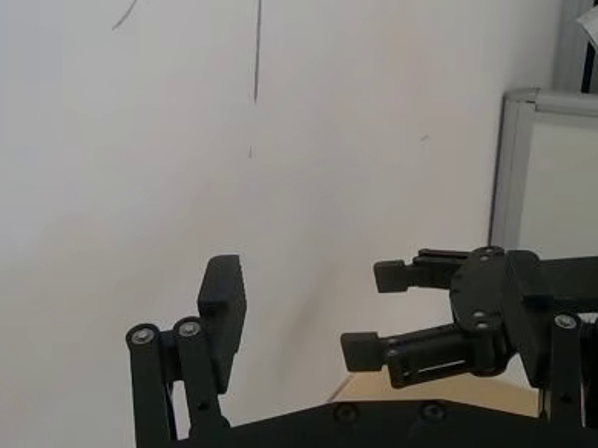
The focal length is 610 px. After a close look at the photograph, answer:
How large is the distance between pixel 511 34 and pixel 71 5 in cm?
49.9

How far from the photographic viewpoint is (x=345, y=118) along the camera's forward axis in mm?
339

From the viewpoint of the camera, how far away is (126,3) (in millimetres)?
199

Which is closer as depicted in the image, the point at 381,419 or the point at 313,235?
the point at 381,419

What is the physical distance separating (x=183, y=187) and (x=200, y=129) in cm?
2.4

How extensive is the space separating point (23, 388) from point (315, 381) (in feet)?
0.695

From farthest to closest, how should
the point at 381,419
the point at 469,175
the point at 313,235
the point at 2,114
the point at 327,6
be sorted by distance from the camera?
the point at 469,175 → the point at 313,235 → the point at 327,6 → the point at 2,114 → the point at 381,419

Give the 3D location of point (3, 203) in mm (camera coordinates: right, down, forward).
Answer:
(-88, -6, 188)

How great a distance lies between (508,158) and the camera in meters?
0.608

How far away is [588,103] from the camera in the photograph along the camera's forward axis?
553 millimetres

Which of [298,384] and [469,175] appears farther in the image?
[469,175]

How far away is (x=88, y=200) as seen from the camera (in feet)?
0.697

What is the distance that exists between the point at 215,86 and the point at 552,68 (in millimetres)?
655

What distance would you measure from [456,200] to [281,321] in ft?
0.903

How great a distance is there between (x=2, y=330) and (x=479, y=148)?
475 millimetres

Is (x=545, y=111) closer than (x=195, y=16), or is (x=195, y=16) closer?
(x=195, y=16)

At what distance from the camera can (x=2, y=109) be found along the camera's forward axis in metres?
0.177

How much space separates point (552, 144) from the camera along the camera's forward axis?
0.584 m

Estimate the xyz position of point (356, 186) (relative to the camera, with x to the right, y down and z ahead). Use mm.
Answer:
(36, -23, 374)

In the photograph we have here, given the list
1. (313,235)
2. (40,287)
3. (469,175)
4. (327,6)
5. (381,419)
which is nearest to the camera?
(381,419)

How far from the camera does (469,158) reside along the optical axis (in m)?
0.561

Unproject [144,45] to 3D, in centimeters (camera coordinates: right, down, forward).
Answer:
(-5.2, -6.1, 21.0)

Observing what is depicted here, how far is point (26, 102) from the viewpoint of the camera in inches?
7.20
